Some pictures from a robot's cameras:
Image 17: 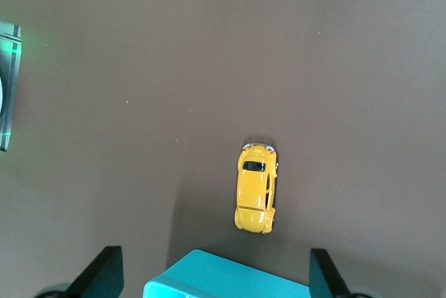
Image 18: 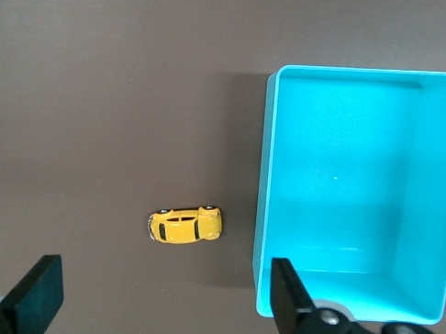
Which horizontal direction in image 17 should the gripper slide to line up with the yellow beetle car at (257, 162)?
right

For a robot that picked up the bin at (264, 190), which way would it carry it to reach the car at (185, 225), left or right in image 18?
left

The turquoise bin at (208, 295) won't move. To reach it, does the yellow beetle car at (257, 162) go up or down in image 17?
down

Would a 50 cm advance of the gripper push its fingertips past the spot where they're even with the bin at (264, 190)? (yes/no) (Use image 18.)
yes

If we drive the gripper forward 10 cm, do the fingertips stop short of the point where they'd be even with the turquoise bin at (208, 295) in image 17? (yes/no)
yes

